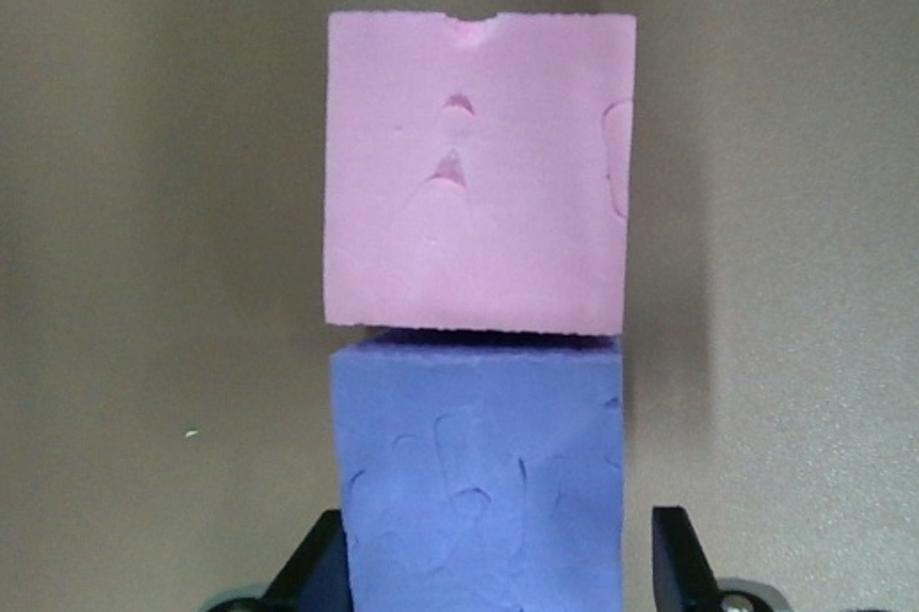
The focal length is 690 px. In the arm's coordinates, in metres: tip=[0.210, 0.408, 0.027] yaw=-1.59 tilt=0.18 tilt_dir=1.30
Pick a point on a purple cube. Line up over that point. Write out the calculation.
Purple cube: pixel (476, 525)
Where the gripper would land: (505, 531)
Error right in the image ~ 0.001 m
Error up in the image ~ 0.012 m
Image right, in the arm's axes = (cos(yaw), sin(yaw)) = (cos(-1.59), sin(-1.59)) = (-0.019, -1.000)
Image up, in the arm's axes = (-sin(yaw), cos(yaw)) = (1.000, -0.019)
Move = error right * image right + error up * image up = 0.001 * (-0.019, -1.000) + 0.012 * (1.000, -0.019) = (0.012, -0.001) m
Goal = tip + move = (0.210, 0.408) + (0.012, -0.001) = (0.222, 0.407) m
Distance to move = sqrt(0.012**2 + (-0.001)**2) = 0.012 m
Lined up to begin with (within 0.02 m)? 0.012 < 0.02, so yes
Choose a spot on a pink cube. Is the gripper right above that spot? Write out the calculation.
Pink cube: pixel (479, 171)
Where the gripper would land: (505, 531)
Error right in the image ~ 0.002 m
Error up in the image ~ 0.083 m
Image right, in the arm's axes = (cos(yaw), sin(yaw)) = (cos(-1.59), sin(-1.59)) = (-0.019, -1.000)
Image up, in the arm's axes = (-sin(yaw), cos(yaw)) = (1.000, -0.019)
Move = error right * image right + error up * image up = 0.002 * (-0.019, -1.000) + 0.083 * (1.000, -0.019) = (0.083, -0.004) m
Goal = tip + move = (0.210, 0.408) + (0.083, -0.004) = (0.293, 0.404) m
Distance to move = sqrt(0.083**2 + (-0.004)**2) = 0.083 m
Lined up (within 0.02 m)? 0.083 >= 0.02, so no
